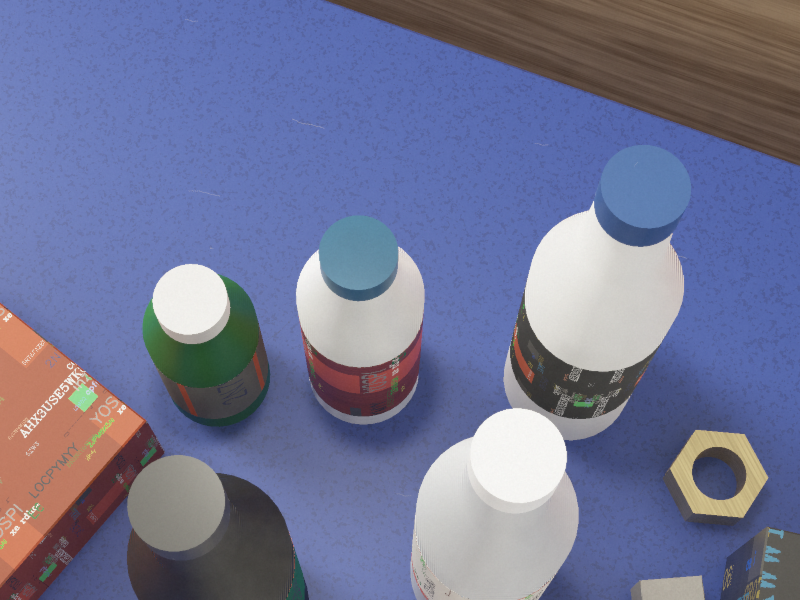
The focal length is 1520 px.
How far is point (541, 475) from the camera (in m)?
0.471
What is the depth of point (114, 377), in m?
0.720
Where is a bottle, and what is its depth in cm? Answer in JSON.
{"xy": [495, 513], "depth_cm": 49.3}
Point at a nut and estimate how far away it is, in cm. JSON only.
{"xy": [735, 458], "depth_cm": 69.5}
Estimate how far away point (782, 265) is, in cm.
74.2
